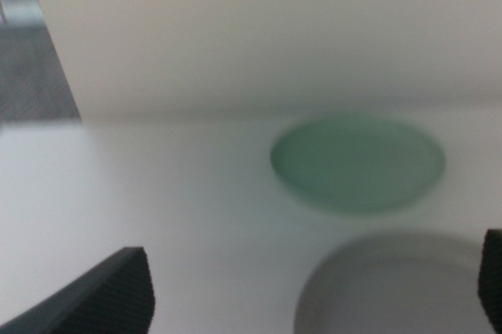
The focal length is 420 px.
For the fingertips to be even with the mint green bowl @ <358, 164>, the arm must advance 33 cm.
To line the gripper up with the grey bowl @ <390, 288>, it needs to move 7 cm right.
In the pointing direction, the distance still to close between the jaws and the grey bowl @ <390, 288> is 17 cm.
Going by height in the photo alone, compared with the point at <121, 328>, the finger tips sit higher.
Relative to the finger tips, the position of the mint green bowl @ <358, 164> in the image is higher.
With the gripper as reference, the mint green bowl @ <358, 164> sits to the right.
